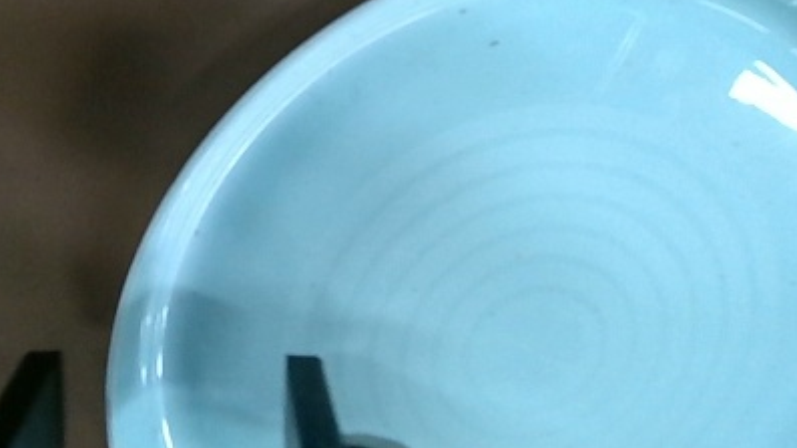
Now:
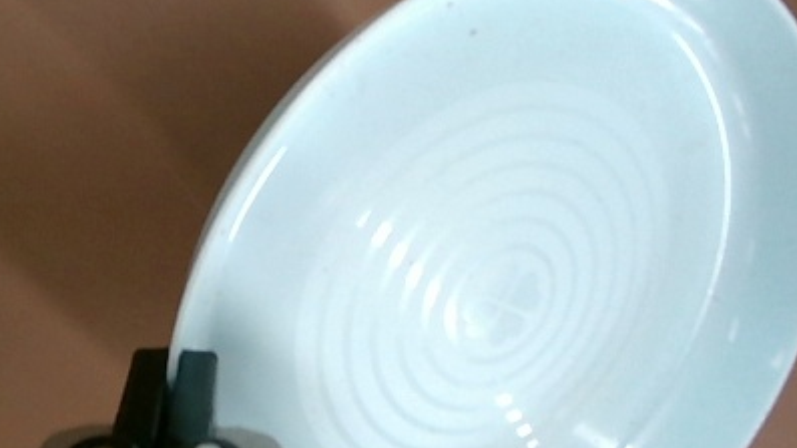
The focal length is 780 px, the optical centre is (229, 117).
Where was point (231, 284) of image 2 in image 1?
moved
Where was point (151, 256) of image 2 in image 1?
[36, 98]
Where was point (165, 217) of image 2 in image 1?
out of view
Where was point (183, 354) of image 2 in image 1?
on the gripper
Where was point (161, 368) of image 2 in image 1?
on the gripper
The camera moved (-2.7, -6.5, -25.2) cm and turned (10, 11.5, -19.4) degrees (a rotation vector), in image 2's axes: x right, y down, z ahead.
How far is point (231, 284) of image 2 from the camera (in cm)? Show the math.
Match in image 1: it moved, so can't triangulate
Depth ~ 16.1 cm
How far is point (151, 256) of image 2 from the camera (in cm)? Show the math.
Match in image 1: (36, 98)
Lens distortion: small
With the camera's turn undone = (36, 98) rotated by (-10, -11.5, 19.4) degrees = (-144, 140)
Parallax in x = -144 - 151 = -295 px
Pixels from centre = -144 - 229 = -373 px
Depth = (focal length * move right - pixels from centre * move ahead) / parallax = (780 * (-2.7) - (-373) * (-25.2)) / (-295) = (-2106 - 9399.6) / (-295) = -11505.6 / (-295) = 39.0 cm
